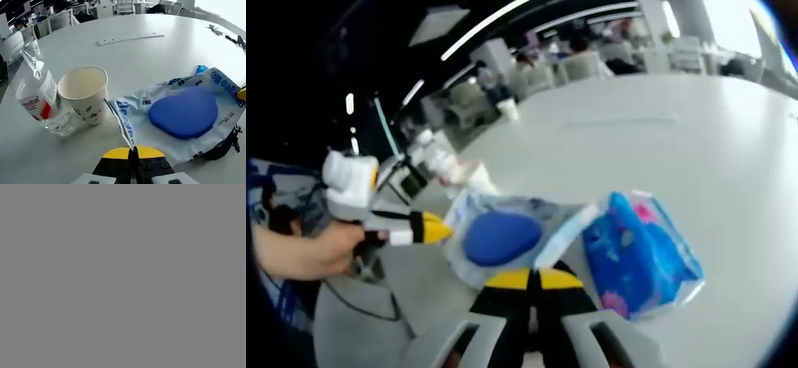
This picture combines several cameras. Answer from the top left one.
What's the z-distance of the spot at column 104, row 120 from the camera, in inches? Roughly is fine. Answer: About 8 inches from the camera.
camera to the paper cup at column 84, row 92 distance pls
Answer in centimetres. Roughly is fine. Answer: 18 centimetres.
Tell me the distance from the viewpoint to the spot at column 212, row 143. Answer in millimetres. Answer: I'd estimate 100 millimetres.
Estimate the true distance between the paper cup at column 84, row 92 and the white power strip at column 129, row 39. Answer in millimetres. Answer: They're about 346 millimetres apart.
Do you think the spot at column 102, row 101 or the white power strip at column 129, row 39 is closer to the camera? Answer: The spot at column 102, row 101 is the nearer one.
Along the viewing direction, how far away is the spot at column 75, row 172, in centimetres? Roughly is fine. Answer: Somewhere near 13 centimetres.
